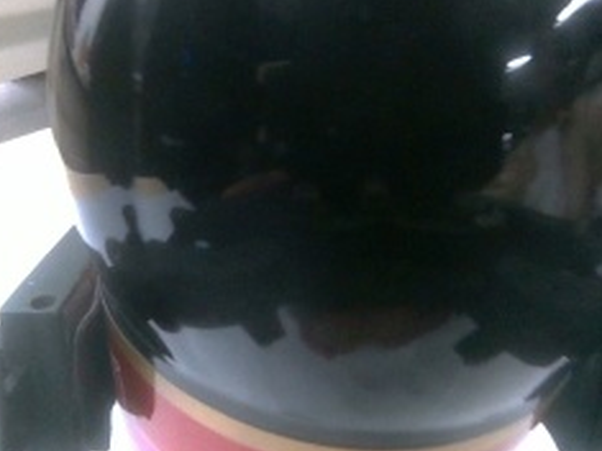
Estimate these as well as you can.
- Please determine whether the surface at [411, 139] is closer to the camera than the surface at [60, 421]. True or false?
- True.
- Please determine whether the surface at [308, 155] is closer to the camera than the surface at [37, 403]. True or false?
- True.
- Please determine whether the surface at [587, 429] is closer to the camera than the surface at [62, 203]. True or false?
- True.
